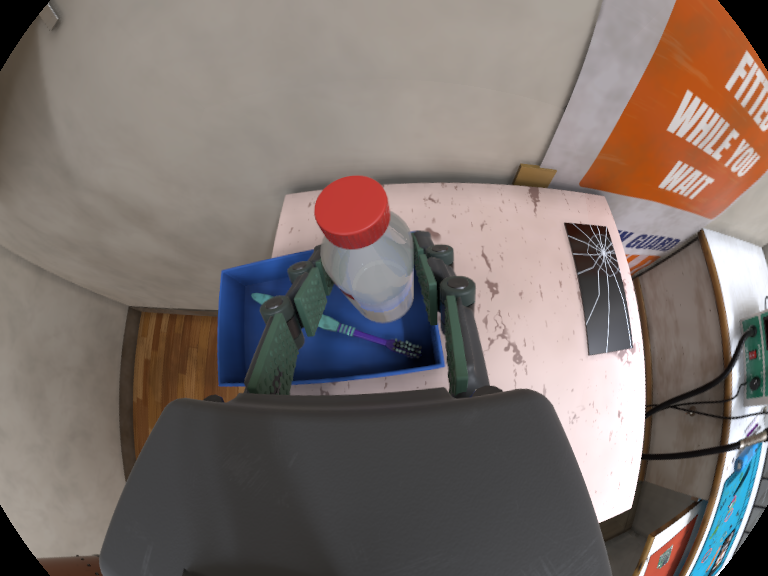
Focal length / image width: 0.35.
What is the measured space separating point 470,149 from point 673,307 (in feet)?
2.113

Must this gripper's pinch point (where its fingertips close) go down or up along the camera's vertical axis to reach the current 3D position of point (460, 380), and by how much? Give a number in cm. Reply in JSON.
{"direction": "down", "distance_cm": 4.1}

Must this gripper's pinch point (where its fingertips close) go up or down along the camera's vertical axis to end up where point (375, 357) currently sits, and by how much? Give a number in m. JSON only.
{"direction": "down", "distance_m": 0.075}

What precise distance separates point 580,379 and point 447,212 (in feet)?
0.718

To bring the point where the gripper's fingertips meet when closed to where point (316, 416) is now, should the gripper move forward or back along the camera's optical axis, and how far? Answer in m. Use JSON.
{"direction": "back", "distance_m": 0.125}

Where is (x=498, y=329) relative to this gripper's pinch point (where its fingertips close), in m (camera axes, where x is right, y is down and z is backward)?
(0.111, 0.052, -0.054)

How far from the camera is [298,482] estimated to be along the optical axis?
0.033 meters

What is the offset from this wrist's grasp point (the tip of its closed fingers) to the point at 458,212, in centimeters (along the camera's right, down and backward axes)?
(8.6, -6.5, -9.5)

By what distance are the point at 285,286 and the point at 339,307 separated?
0.063 m

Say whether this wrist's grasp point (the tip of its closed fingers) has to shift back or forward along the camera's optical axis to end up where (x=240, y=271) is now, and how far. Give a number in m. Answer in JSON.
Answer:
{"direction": "forward", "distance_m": 0.059}

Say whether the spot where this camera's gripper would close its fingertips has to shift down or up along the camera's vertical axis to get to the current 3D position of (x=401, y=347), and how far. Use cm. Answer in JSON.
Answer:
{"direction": "down", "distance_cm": 6.3}

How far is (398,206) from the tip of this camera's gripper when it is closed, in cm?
13.0

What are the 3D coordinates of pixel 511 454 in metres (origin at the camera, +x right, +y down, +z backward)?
(0.020, 0.026, -0.032)

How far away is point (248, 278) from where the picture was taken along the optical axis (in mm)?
246

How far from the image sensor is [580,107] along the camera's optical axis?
156 mm

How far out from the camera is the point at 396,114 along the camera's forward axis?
205mm

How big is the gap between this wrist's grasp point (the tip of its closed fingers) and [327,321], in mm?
87

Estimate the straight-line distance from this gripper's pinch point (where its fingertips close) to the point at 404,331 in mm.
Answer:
83

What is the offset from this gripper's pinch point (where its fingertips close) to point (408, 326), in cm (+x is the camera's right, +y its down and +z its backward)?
(2.9, 4.8, -6.0)

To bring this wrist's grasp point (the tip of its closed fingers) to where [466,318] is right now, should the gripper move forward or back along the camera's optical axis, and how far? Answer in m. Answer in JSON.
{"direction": "back", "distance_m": 0.071}
